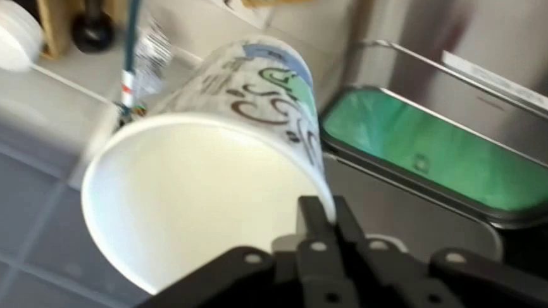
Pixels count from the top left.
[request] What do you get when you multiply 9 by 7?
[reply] Multiplying 9 by 7 gives 63.
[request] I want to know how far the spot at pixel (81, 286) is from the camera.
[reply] 530mm.
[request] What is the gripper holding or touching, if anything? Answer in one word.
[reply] Cup
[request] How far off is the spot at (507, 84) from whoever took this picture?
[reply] 411mm.
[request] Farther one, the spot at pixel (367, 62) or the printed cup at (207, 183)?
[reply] The spot at pixel (367, 62).
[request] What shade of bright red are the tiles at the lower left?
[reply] They're grey, not red.
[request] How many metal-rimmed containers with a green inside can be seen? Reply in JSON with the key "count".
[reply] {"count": 1}
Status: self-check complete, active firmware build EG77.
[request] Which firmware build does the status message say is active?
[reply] The active firmware build is EG77.
